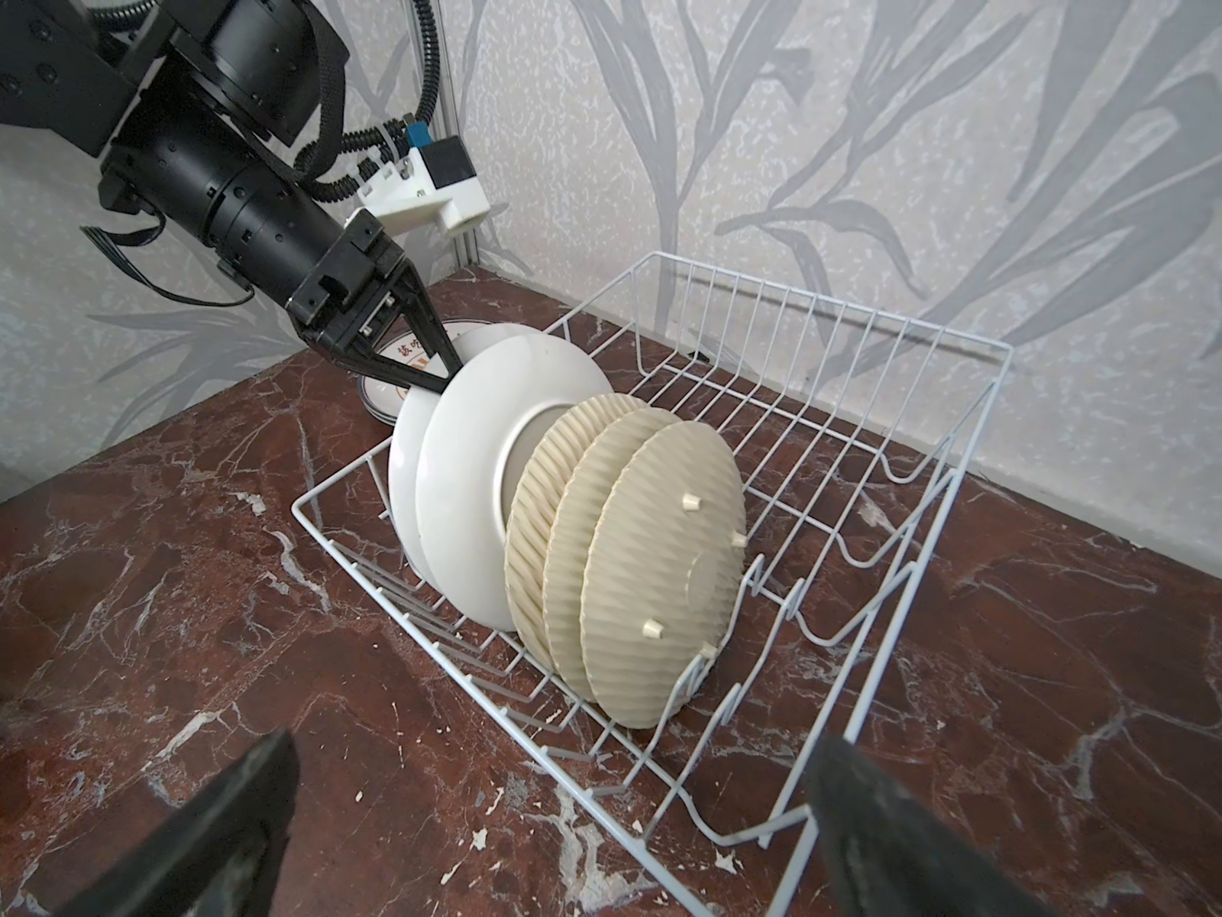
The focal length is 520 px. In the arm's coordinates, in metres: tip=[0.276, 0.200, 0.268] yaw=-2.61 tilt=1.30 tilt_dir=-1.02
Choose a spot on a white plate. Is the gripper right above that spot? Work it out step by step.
White plate: pixel (515, 390)
Going straight down, the gripper lands: below the image
Error right in the image ≈ -0.030 m
Error up in the image ≈ 0.241 m
Image right, in the arm's axes = (cos(yaw), sin(yaw)) = (cos(-2.61), sin(-2.61)) = (-0.862, -0.507)
Image up, in the arm's axes = (-sin(yaw), cos(yaw)) = (0.507, -0.862)
Move = error right * image right + error up * image up = -0.030 * (-0.862, -0.507) + 0.241 * (0.507, -0.862) = (0.148, -0.193) m
New position = tip + move = (0.276, 0.200) + (0.148, -0.193) = (0.424, 0.007) m
Length of the move = sqrt(0.148^2 + (-0.193)^2) = 0.243 m
Lined up (within 0.02 m)? 0.243 >= 0.02, so no
